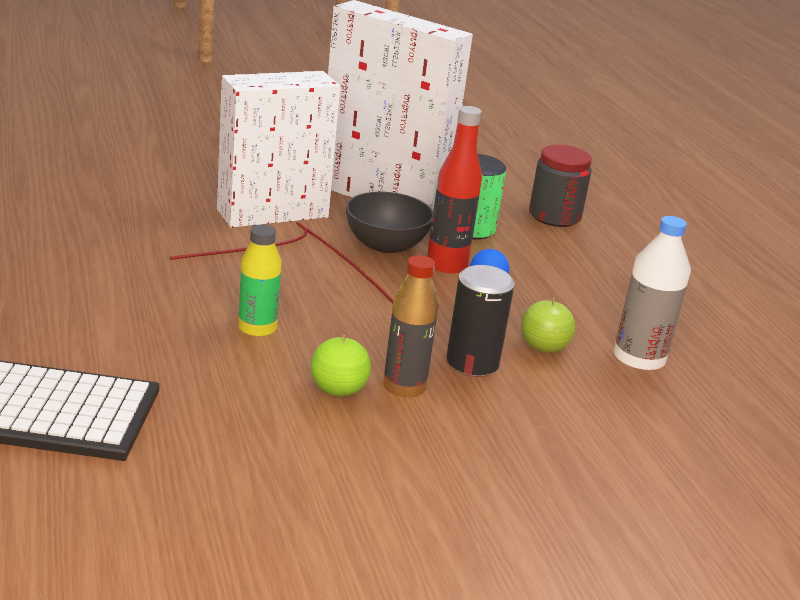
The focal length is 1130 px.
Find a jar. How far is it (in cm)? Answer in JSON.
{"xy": [560, 185], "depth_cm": 172.8}
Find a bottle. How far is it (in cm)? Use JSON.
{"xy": [654, 299], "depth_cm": 137.6}
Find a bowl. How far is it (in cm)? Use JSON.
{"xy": [388, 216], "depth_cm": 168.1}
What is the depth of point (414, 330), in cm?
126.6
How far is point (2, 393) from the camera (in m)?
1.20
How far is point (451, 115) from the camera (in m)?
1.65
